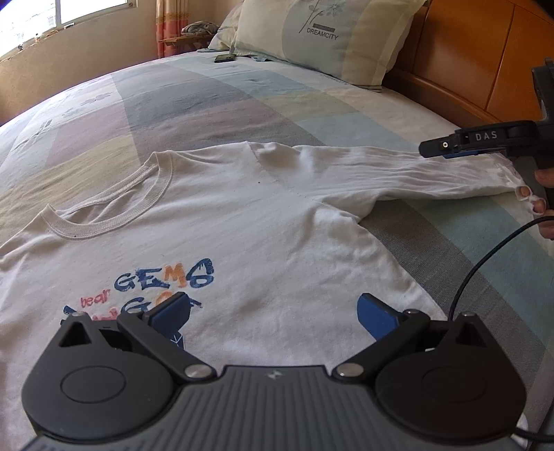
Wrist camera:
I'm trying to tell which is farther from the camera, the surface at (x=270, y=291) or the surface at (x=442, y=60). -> My answer is the surface at (x=442, y=60).
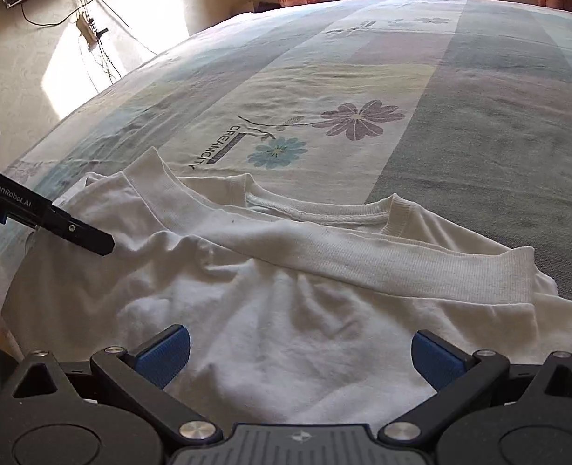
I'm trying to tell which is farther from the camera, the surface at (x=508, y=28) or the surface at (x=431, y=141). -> My answer is the surface at (x=508, y=28).
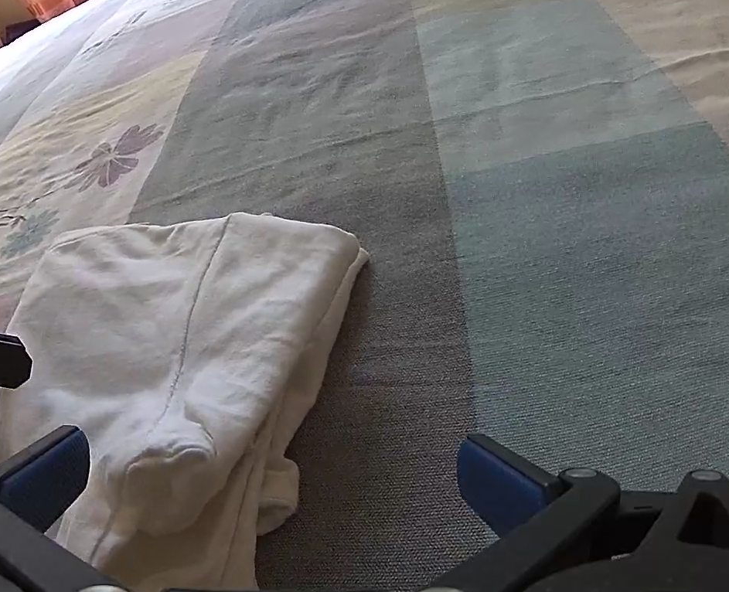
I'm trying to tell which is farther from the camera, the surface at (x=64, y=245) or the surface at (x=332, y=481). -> My answer is the surface at (x=64, y=245).
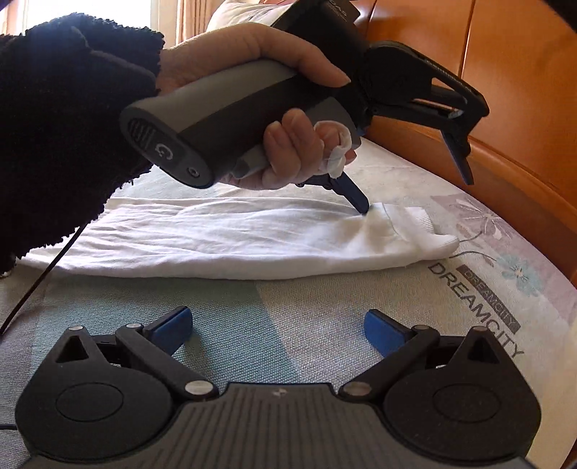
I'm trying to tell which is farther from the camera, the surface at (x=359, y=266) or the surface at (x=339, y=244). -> My answer is the surface at (x=339, y=244).
